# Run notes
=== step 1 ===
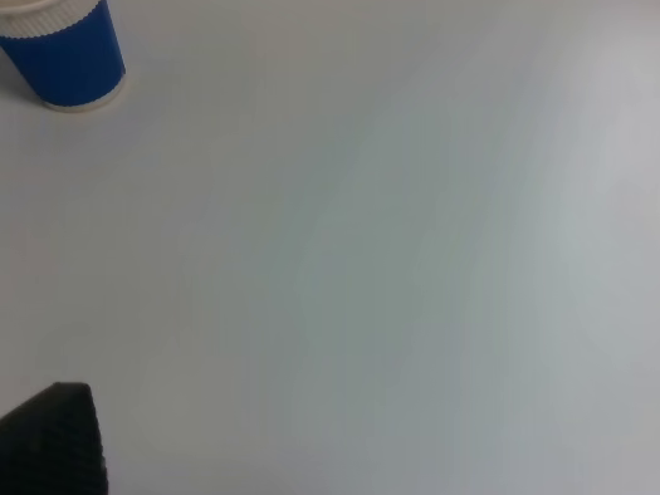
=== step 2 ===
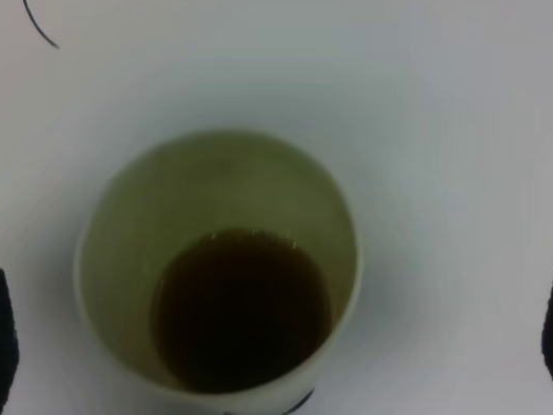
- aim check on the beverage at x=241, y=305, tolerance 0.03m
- No
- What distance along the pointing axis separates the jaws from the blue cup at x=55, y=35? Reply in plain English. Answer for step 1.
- The blue cup at x=55, y=35 lies ahead of the gripper tips, along the gripper axis, by 0.342m.
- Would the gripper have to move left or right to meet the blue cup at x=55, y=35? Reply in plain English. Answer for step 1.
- To reach the blue cup at x=55, y=35, the hand has to go left.
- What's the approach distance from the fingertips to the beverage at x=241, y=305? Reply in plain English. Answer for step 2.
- Measured along the approach axis, the fingertips are short of the beverage at x=241, y=305 by 0.099m.
